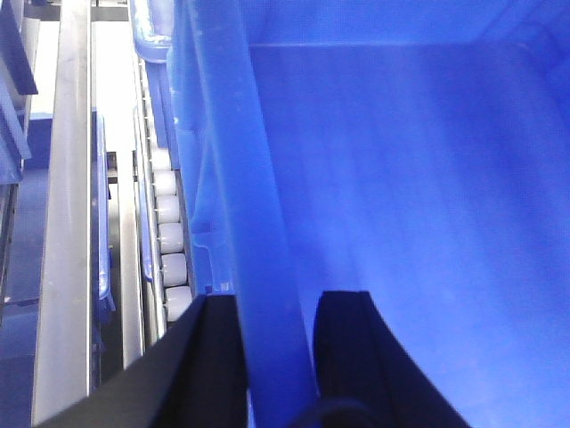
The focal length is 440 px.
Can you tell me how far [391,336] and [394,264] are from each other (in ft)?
0.657

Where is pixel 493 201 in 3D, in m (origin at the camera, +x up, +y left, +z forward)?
(-0.005, -0.161, 0.325)

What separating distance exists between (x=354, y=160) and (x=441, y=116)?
90 mm

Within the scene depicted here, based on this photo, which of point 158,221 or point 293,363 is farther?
point 158,221

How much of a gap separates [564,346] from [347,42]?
0.271 meters

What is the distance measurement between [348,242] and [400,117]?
114 mm

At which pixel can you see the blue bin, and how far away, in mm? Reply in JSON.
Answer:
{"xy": [401, 178], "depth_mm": 312}

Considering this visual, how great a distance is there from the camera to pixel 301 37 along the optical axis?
34.6cm

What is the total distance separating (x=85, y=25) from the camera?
1.758 ft

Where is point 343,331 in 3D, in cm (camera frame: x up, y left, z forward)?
(-2.8, -1.4, 9.0)

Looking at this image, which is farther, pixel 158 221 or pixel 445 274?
pixel 158 221

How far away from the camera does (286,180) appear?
308 mm

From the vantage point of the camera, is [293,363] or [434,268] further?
[434,268]

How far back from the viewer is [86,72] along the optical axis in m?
0.505

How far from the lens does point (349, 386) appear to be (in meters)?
0.075

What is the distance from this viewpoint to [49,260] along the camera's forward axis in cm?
36.8

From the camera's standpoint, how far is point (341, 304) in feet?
0.324

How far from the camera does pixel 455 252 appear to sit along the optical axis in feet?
0.990
